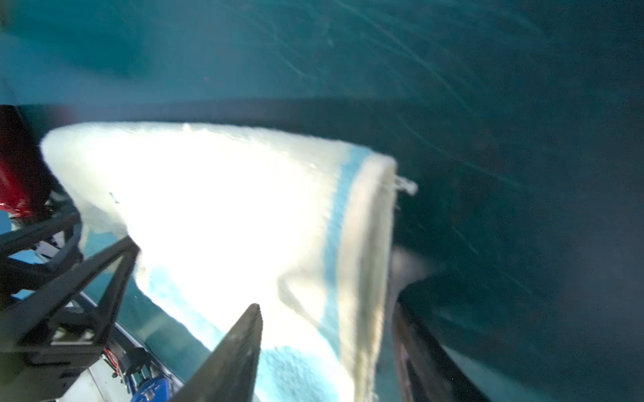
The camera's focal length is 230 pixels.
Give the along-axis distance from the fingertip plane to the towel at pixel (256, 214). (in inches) 0.6
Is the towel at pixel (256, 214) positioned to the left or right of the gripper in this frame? left
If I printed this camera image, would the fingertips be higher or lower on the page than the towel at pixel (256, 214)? lower
